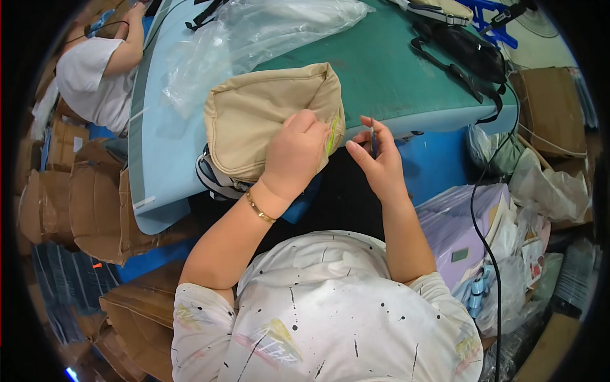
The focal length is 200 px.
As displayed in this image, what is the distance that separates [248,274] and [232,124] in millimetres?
323

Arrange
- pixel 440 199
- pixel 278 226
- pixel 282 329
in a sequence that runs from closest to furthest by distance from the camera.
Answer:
pixel 282 329, pixel 278 226, pixel 440 199

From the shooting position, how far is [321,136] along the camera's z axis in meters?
0.234

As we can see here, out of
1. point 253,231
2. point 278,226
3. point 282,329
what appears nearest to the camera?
point 282,329

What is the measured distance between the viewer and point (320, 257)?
0.359m

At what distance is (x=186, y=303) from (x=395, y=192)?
0.336 metres

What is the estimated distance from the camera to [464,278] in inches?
22.32

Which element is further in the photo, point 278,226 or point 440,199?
point 440,199

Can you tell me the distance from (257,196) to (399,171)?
20.6cm

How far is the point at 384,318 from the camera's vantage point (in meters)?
0.201

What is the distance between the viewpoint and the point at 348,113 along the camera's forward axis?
30.9 cm

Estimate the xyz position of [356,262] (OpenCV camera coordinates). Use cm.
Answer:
(8.5, 12.1, 35.8)

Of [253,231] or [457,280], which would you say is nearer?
[253,231]

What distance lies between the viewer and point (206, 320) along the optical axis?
18.7cm

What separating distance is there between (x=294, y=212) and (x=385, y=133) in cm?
37.9

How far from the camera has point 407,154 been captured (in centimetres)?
104.4

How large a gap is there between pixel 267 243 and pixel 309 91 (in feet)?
1.435

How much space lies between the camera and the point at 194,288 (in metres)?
0.217

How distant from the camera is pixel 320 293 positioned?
0.239 metres

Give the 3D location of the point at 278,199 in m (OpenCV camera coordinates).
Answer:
(-0.043, 0.000, 0.244)

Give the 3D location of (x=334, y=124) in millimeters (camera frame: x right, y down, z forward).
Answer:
(35, -118, 287)

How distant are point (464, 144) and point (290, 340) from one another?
1.519 meters
